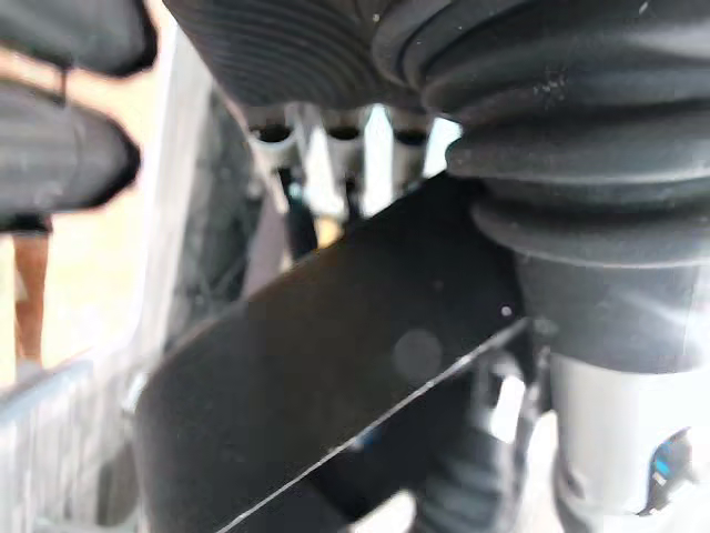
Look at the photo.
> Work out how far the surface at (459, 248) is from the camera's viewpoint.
That's 7.9 cm.
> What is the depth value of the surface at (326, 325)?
It's about 7.8 cm away.
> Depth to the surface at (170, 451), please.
Roughly 8.0 cm from the viewpoint.
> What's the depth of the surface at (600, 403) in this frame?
6.9 cm or so.
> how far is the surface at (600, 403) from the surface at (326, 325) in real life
Around 5.9 cm, point to point.
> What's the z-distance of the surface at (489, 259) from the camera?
About 7.8 cm.
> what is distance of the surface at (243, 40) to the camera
I'd say 7.7 cm.
